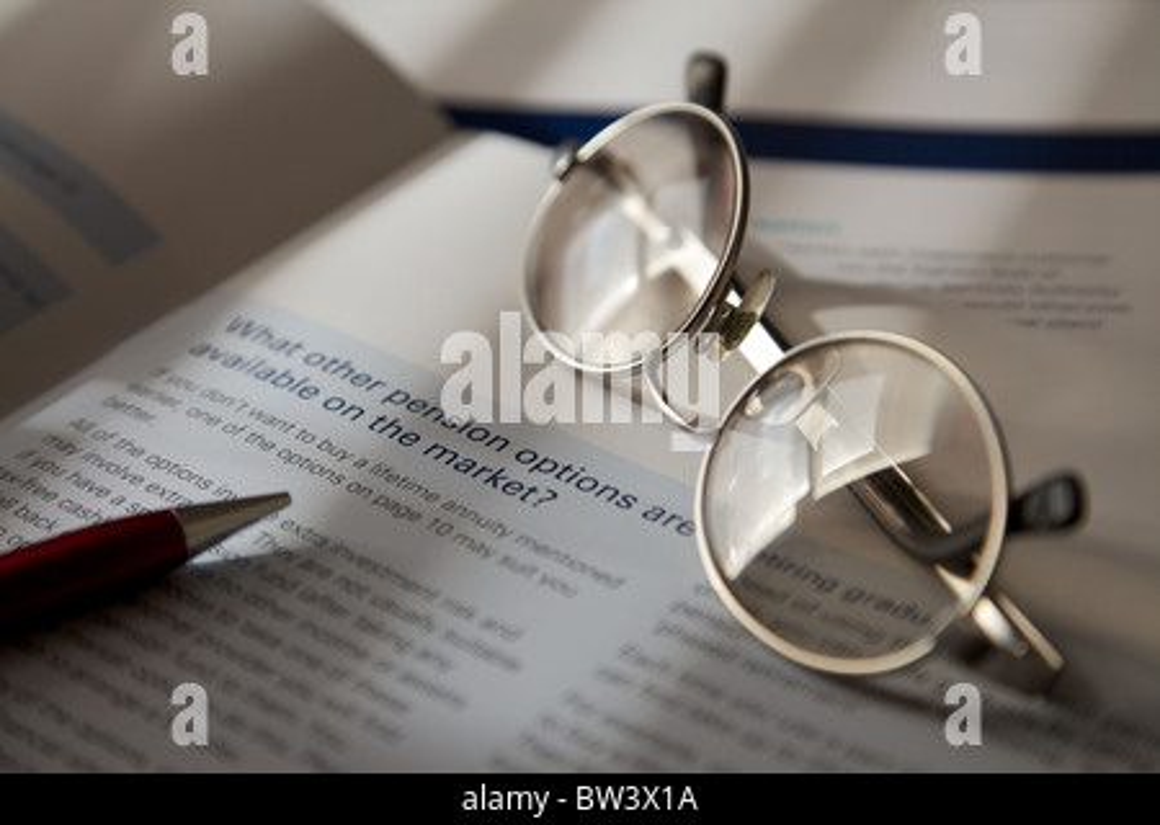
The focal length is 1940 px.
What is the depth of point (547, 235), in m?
0.364
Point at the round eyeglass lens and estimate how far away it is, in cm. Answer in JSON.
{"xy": [854, 504], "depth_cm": 30.6}
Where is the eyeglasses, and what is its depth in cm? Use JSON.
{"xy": [810, 434], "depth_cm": 31.2}
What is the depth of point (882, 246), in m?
0.362
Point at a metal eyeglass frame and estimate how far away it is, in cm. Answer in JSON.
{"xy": [875, 488], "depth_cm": 30.7}
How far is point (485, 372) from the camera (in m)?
0.337
